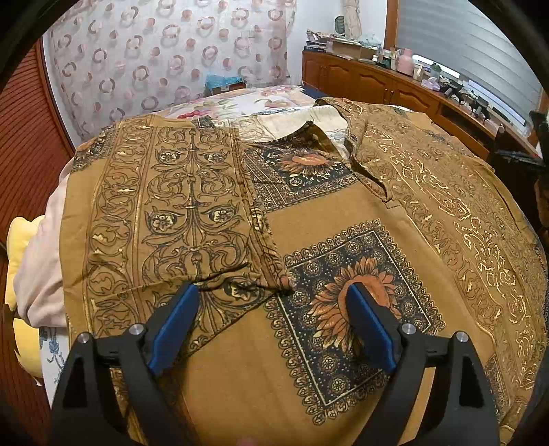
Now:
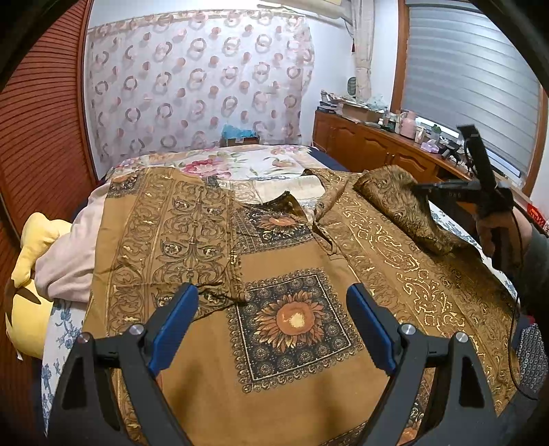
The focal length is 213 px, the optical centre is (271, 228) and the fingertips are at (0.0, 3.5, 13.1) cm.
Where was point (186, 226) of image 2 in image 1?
[178, 184]
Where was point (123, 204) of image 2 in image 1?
[90, 175]
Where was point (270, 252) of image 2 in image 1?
[307, 203]
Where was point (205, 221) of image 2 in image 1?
[204, 172]
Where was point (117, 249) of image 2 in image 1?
[86, 242]
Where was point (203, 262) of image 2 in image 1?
[213, 234]
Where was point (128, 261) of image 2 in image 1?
[103, 257]
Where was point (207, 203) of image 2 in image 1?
[203, 149]
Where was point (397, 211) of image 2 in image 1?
[431, 145]
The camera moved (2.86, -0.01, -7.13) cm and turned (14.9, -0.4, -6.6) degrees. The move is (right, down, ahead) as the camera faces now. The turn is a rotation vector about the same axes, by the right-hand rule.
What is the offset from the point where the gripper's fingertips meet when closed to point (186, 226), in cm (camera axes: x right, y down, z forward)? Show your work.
In image 1: (178, 184)
Lens distortion: small
With the camera's turn undone = (178, 184) rotated by (-14.9, 0.4, 6.6) degrees = (184, 230)
Disparity in y = 230 - 226 = 4 px, too small to triangulate
Estimated depth ~ 23.1 cm
Right of the camera ~ -9.9 cm
Down from the camera ~ -0.2 cm
From the fingertips = (right, down, depth) - fingertips = (-9.9, -0.2, 23.1) - (0.0, 3.5, 13.1) = (-9.9, -3.7, 10.0) cm
Would the fingertips close on that exact spot? no
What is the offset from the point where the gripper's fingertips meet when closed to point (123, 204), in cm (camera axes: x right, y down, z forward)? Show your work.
In image 1: (90, 175)
Lens distortion: too large to triangulate
Estimated depth ~ 21.1 cm
Right of the camera ~ -18.0 cm
Down from the camera ~ -2.8 cm
From the fingertips = (right, down, depth) - fingertips = (-18.0, -2.8, 21.1) - (0.0, 3.5, 13.1) = (-18.0, -6.3, 8.0) cm
Would the fingertips close on that exact spot? no
